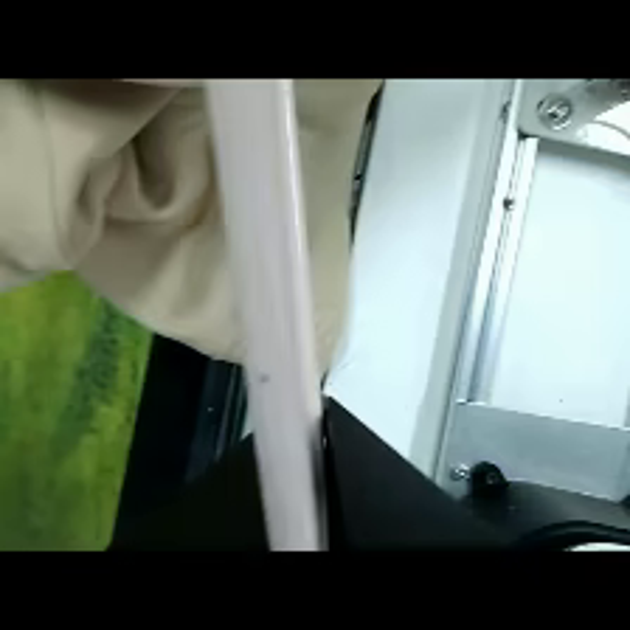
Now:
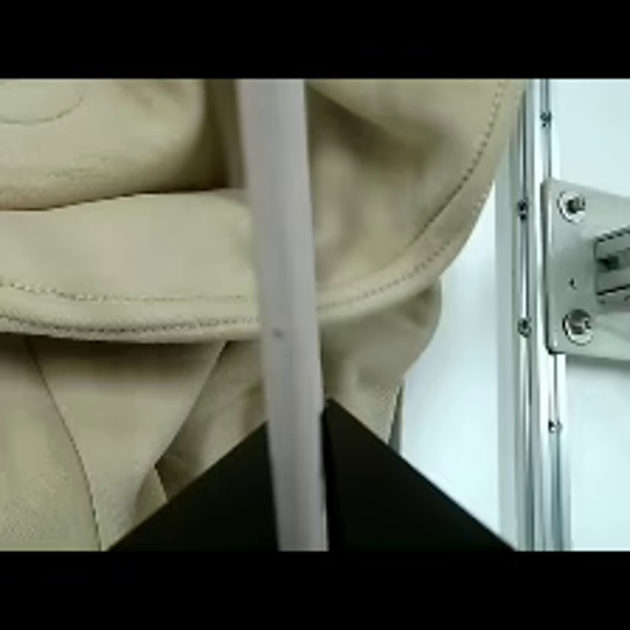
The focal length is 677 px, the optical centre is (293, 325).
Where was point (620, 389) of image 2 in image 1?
[604, 183]
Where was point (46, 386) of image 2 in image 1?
[34, 95]
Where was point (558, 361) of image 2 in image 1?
[524, 144]
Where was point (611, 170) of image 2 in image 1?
out of view
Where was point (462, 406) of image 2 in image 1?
[423, 178]
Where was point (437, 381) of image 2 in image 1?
[401, 152]
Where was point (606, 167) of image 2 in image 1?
out of view
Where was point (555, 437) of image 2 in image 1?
[511, 214]
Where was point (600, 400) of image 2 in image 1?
[577, 191]
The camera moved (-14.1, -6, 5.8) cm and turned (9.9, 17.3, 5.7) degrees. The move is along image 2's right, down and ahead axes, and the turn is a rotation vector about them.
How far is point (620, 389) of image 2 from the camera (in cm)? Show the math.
Match in image 1: (604, 183)
Lens distortion: small
Corrected for the turn = (604, 183) rotated by (-9.9, -17.3, -5.7) degrees = (368, 292)
Disparity in x = 368 − 620 = -252 px
Pixels from centre = 368 − 293 = 75 px
Depth = (focal length × move right − pixels from centre × move ahead) ÷ disparity = (677 × (-14.1) − 75 × 5.8) ÷ (-252) = (-9545.7 − 435) ÷ (-252) = -9980.7 ÷ (-252) = 39.6 cm
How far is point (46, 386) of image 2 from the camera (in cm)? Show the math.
Match in image 1: (34, 95)
Lens distortion: small
Corrected for the turn = (34, 95) rotated by (-9.9, -17.3, -5.7) degrees = (-242, 231)
Disparity in x = -242 − 46 = -288 px
Pixels from centre = -242 − 293 = -535 px
Depth = (focal length × move right − pixels from centre × move ahead) ÷ disparity = (677 × (-14.1) − (-535) × 5.8) ÷ (-288) = (-9545.7 − (-3103)) ÷ (-288) = -6442.7 ÷ (-288) = 22.4 cm
